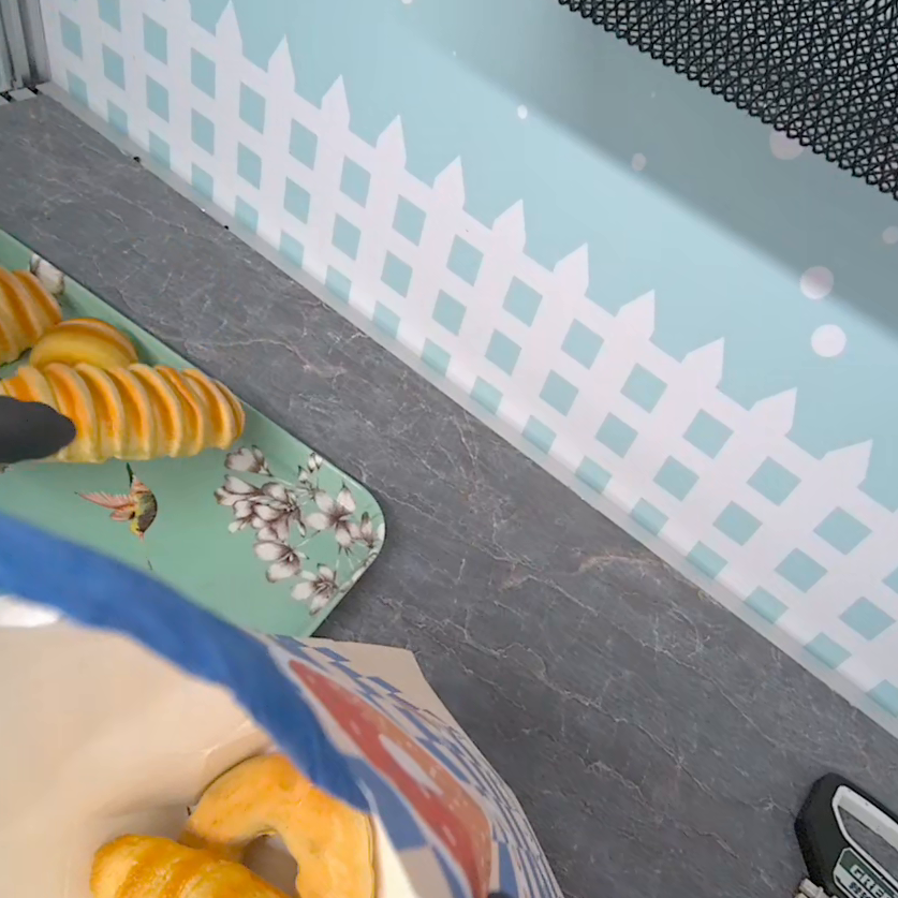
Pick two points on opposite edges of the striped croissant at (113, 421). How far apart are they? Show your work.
Actual span ≈ 5.4 cm
Endpoints: (113, 369), (113, 458)
Apparent span = 458 - 369 = 89 px
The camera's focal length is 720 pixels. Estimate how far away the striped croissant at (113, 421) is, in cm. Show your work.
Distance from the camera = focal length * actual span / apparent span = 720 * 5.4 / 89 = 43.7 cm
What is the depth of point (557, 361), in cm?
60.0
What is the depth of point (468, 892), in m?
0.086
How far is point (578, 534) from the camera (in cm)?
58.4
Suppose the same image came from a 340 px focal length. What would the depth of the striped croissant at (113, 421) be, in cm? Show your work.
Distance from the camera = focal length * actual span / apparent span = 340 * 5.4 / 89 = 20.6 cm
